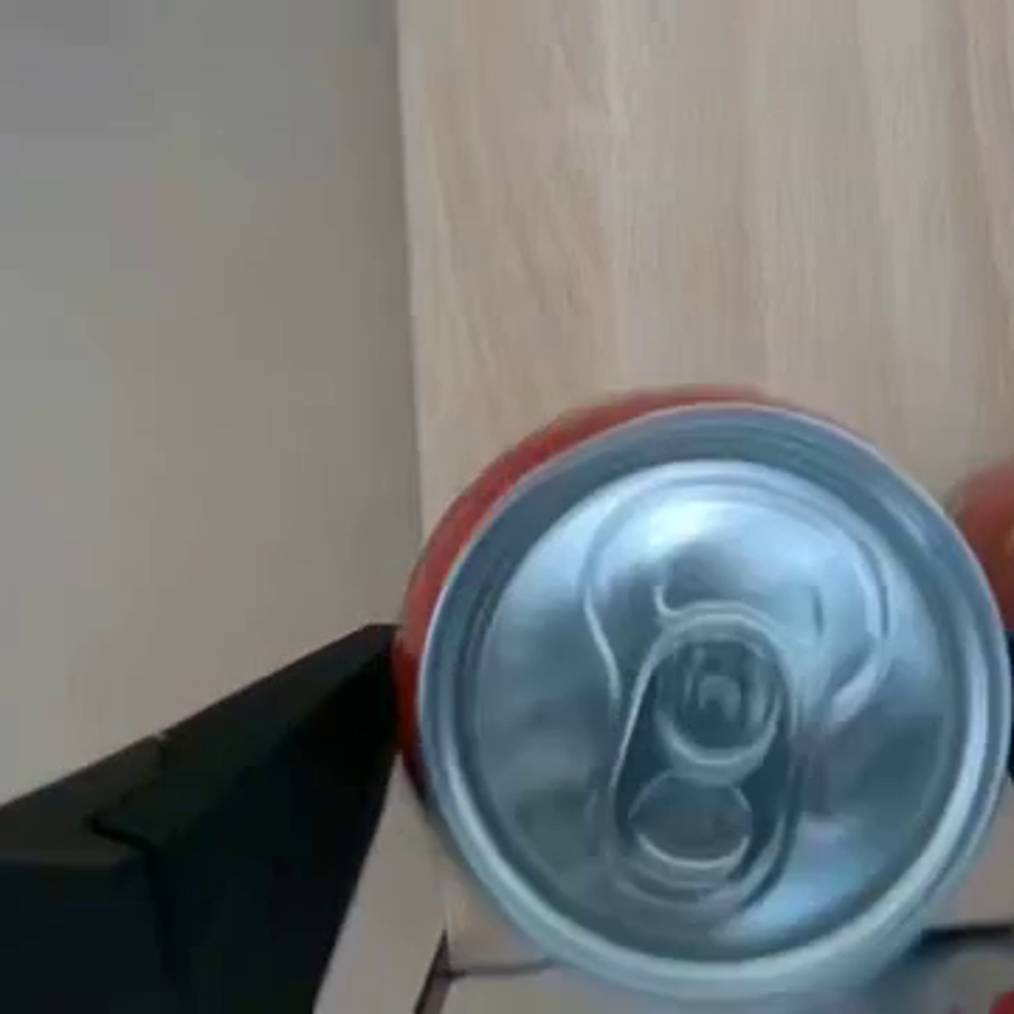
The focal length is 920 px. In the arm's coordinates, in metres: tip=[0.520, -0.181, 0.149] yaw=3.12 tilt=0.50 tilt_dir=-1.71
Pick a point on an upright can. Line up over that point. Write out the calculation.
Upright can: pixel (697, 691)
Spot straight below the gripper: (702, 666)
Gap right in the picture ≈ -0.004 m
Gap up in the picture ≈ -0.002 m
Picture right, in the arm's axes = (cos(yaw), sin(yaw)) = (cos(3.12), sin(3.12)) = (-1.000, 0.022)
Picture up, in the arm's axes = (-sin(yaw), cos(yaw)) = (-0.022, -1.000)
Move = gap right × picture right + gap up × picture up = -0.004 × (-1.000, 0.022) + (-0.002) × (-0.022, -1.000) = (0.004, 0.002) m
New position = tip + move = (0.520, -0.181) + (0.004, 0.002) = (0.524, -0.179) m
Distance to move = √(0.004² + 0.002²) = 0.004 m
Already lined up (within 0.02 m)? 0.004 < 0.02, so yes
